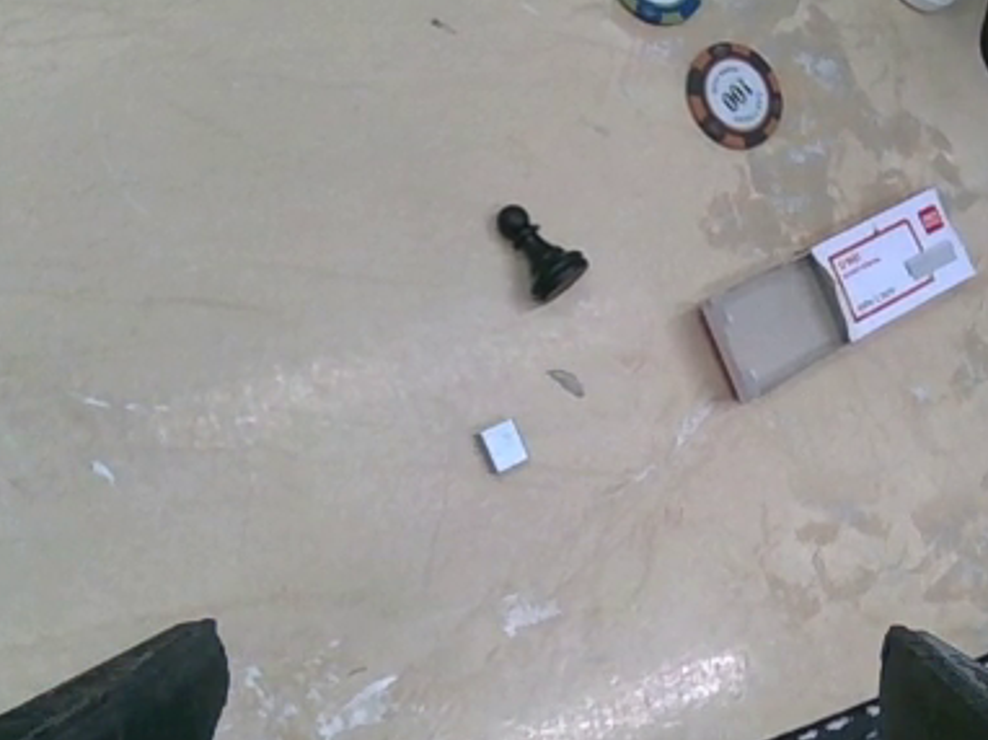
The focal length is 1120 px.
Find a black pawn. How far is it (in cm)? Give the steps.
Location: (552, 262)
Edges: (497, 216), (567, 285)
Size in the image = √((567 − 497)² + (285 − 216)²) = 98 px
Actual size ≈ 3.4 cm
Distance = focal length × actual size ÷ size in the image = 1120 × 3.4 ÷ 98 = 38.9 cm
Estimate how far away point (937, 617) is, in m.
0.436
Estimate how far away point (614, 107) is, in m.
0.391
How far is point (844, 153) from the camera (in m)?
0.431
